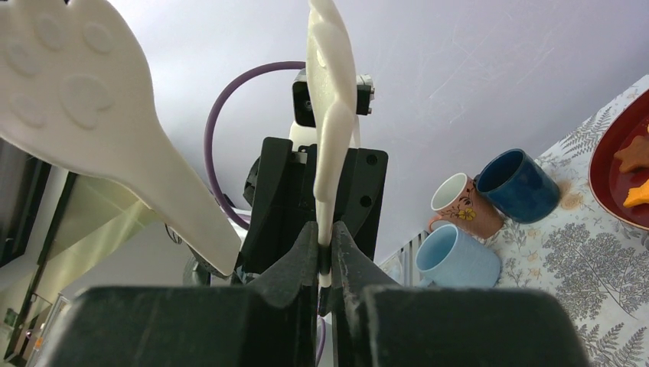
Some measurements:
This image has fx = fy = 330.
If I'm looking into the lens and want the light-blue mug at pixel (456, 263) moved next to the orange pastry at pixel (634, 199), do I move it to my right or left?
Left
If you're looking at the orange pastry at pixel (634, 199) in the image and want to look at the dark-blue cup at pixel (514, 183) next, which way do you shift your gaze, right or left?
Left
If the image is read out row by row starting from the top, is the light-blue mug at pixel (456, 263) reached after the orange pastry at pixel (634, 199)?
Yes
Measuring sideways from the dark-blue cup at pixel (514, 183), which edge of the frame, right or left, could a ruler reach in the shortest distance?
Right
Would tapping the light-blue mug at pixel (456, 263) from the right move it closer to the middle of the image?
Yes
